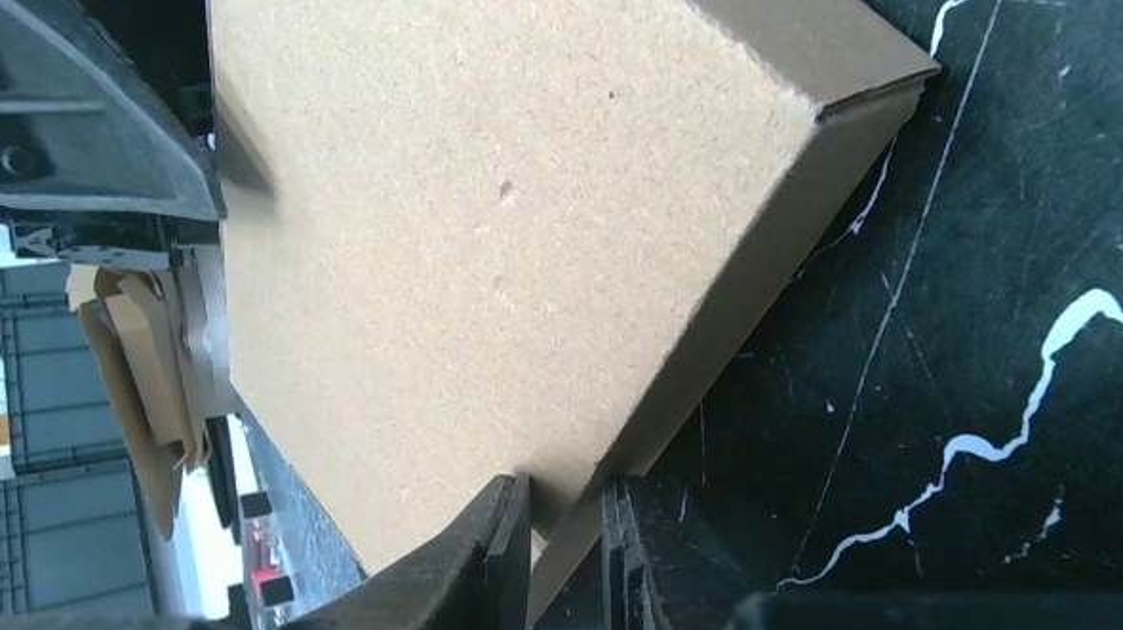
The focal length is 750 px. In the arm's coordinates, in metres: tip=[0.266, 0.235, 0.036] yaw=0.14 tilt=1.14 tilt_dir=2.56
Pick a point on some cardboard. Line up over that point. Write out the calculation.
Cardboard: pixel (535, 168)
Where the gripper would land: (667, 466)
Offset right in the picture ~ 0.018 m, ignoring height (the point only appears left of the landing spot because of the viewpoint)
Offset up in the picture ~ 0.059 m
Picture right, in the arm's axes = (cos(yaw), sin(yaw)) = (cos(0.14), sin(0.14)) = (0.990, 0.140)
Picture up, in the arm's axes = (-sin(yaw), cos(yaw)) = (-0.140, 0.990)
Move = offset right * picture right + offset up * picture up = 0.018 * (0.990, 0.140) + 0.059 * (-0.140, 0.990) = (0.010, 0.061) m
Target = tip + move = (0.266, 0.235) + (0.010, 0.061) = (0.276, 0.296) m
Distance to move = sqrt(0.010**2 + 0.061**2) = 0.062 m
Lined up before moving (within 0.02 m)? 0.062 >= 0.02, so no
